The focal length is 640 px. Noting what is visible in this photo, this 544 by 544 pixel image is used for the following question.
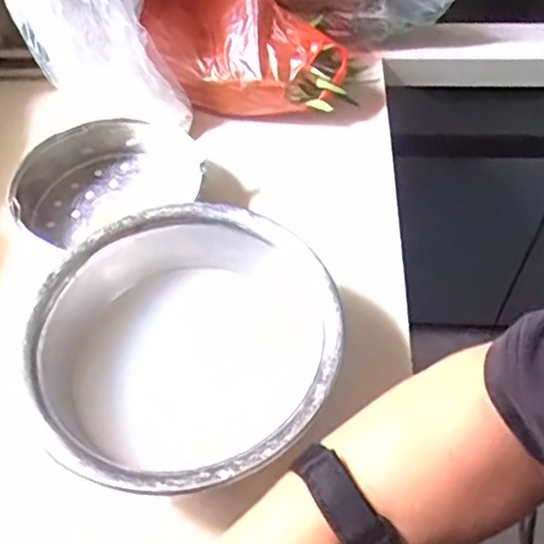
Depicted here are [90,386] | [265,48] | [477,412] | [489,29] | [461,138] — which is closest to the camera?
[477,412]

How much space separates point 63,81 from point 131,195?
17.0 centimetres

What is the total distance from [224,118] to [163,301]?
0.286m

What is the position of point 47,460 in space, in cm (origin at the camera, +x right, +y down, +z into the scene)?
(-20.9, 17.4, 59.5)

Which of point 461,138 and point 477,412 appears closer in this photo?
point 477,412

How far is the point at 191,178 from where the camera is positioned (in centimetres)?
72.1

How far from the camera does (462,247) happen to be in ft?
4.706

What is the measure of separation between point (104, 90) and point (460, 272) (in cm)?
101.7

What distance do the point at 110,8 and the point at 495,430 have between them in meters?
0.640

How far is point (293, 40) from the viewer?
770 millimetres

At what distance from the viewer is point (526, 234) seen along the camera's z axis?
4.440 feet

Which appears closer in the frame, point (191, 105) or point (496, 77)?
point (191, 105)

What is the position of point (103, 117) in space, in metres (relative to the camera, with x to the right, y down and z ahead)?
(-0.213, -0.195, 0.793)

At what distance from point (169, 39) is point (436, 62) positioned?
367 mm

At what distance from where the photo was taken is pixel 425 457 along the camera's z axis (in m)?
0.318

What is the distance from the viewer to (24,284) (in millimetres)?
698

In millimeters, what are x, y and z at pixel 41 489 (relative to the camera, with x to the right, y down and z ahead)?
(-210, 197, 584)

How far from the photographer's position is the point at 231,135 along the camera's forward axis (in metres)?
0.794

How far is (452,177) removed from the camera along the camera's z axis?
1177 millimetres

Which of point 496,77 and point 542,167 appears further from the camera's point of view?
point 542,167

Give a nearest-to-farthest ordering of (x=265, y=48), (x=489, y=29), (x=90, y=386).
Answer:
(x=90, y=386) → (x=265, y=48) → (x=489, y=29)

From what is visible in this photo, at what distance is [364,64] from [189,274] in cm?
43.1

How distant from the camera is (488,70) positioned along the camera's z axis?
88.8cm
